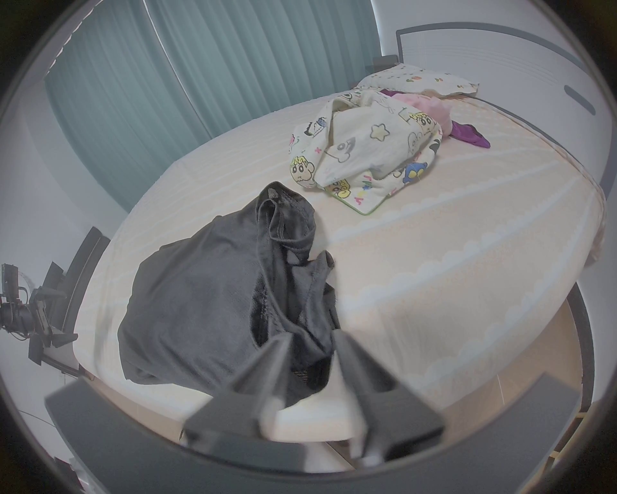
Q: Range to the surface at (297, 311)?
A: about 15.0 cm
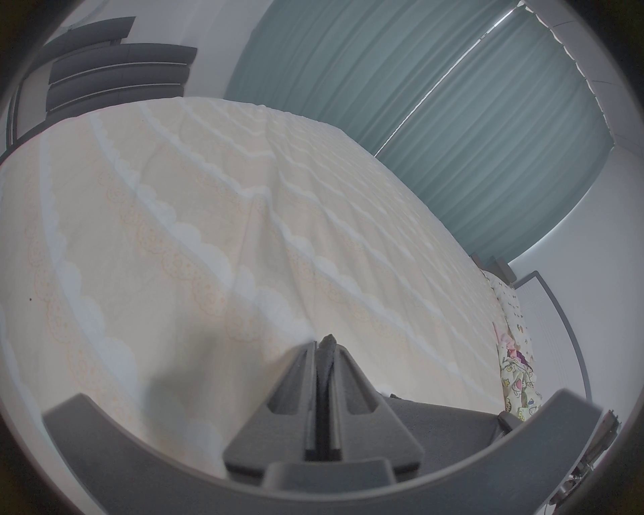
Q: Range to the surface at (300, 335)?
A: about 10.3 cm
